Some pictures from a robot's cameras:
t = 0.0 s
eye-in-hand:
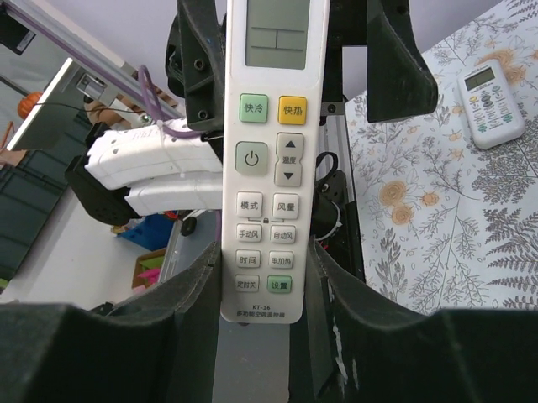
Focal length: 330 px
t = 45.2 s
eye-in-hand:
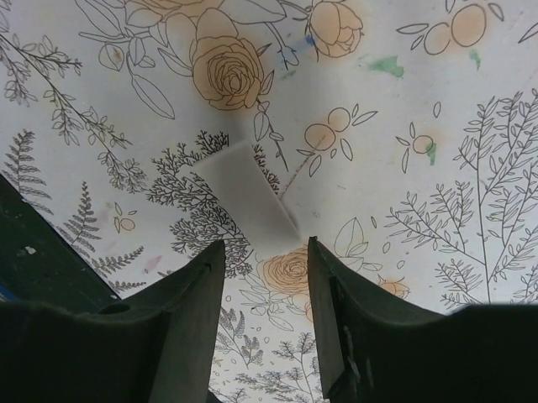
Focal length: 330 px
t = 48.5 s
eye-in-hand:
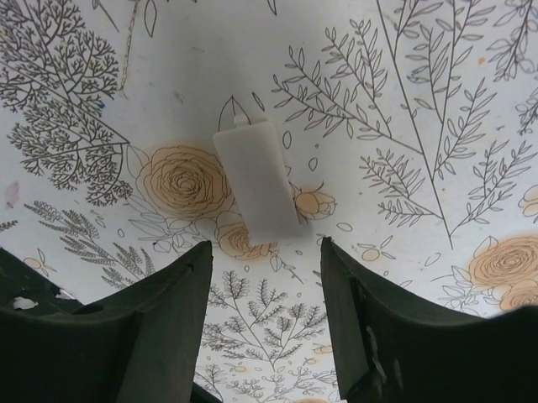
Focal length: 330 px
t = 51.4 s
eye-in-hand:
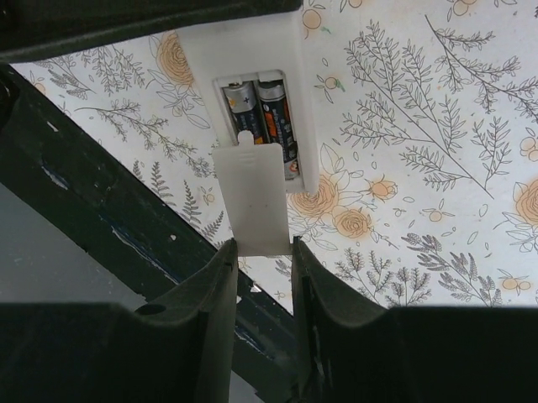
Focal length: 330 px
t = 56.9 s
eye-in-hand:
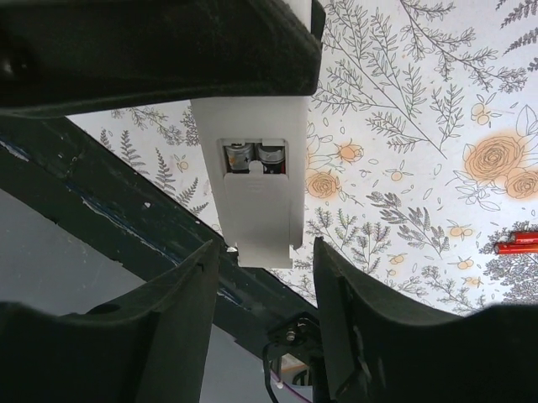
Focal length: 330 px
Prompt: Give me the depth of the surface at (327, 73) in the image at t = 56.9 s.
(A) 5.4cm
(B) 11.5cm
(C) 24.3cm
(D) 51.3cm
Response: (C)

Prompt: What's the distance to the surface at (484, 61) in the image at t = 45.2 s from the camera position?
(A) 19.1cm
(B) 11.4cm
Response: (B)

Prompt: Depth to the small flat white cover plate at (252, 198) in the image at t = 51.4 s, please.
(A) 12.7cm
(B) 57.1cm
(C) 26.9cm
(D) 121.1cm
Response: (A)

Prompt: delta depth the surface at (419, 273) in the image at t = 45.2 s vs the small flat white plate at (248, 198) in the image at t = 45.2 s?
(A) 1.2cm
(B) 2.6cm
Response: (B)

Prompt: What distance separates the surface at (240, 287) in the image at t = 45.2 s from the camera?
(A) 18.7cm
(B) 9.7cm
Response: (A)

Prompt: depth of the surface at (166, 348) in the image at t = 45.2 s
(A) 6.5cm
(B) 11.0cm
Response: (A)

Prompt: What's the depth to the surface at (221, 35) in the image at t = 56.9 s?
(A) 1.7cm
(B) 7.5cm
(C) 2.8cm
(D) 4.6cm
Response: (B)

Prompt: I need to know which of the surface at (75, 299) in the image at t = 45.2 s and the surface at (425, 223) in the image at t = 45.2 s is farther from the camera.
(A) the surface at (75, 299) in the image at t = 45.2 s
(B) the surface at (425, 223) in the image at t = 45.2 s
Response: (A)

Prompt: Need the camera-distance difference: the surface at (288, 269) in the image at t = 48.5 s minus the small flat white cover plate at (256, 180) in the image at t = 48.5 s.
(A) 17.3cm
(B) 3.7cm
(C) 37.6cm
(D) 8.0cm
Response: (B)

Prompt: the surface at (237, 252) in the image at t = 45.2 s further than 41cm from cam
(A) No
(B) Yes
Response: (A)

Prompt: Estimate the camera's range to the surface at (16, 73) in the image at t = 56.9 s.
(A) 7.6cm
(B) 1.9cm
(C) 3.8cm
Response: (A)

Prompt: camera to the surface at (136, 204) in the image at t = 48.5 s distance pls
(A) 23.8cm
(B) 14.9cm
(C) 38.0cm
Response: (B)

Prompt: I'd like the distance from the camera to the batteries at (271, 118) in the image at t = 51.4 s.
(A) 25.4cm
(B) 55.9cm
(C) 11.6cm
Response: (C)

